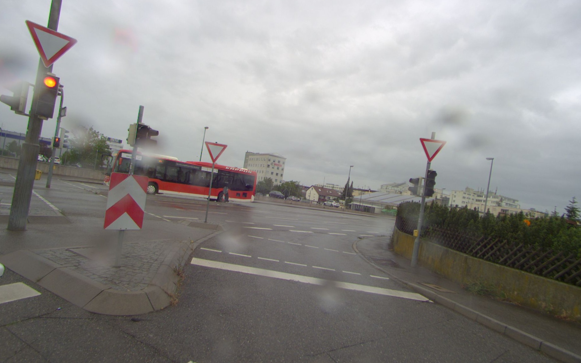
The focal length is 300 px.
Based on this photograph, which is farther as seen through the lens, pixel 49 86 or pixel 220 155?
pixel 220 155

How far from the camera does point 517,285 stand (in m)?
6.60

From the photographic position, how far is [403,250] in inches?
469

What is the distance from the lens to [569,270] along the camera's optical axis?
5.80m

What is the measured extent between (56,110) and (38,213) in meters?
3.07

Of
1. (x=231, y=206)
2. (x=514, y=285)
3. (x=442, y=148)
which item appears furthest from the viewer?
(x=231, y=206)

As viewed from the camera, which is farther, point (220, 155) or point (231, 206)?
point (231, 206)

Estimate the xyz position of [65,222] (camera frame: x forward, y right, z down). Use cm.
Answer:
(775, -573, 101)

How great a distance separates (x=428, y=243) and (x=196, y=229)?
772 cm

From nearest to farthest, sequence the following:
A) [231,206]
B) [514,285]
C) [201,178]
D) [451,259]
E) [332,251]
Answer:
[514,285], [451,259], [332,251], [231,206], [201,178]

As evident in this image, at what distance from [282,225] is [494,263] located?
10865 millimetres

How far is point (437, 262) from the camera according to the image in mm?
9277

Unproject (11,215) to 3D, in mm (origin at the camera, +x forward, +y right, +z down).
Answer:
(6868, -6304, 746)

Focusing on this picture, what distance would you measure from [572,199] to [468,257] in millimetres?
34902

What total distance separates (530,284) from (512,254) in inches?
27.4

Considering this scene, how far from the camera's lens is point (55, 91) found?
618 cm

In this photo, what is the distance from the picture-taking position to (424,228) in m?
11.0

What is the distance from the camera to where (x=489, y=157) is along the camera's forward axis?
30.0 meters

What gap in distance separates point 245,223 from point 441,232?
8.73 metres

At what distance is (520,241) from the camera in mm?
6842

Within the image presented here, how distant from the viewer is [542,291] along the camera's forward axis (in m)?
6.15

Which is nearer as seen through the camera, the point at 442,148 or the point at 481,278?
the point at 481,278

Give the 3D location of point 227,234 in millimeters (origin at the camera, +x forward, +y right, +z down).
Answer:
(10489, -2170, 1750)
